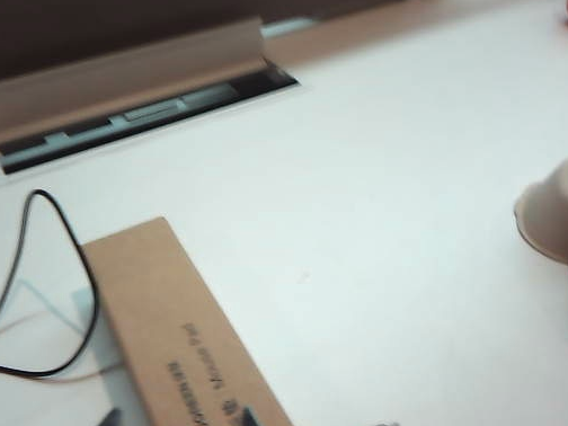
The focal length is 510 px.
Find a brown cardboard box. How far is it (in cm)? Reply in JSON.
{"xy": [195, 373], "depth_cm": 29.7}
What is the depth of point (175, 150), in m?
0.57
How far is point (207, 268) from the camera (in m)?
0.45
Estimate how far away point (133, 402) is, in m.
0.35
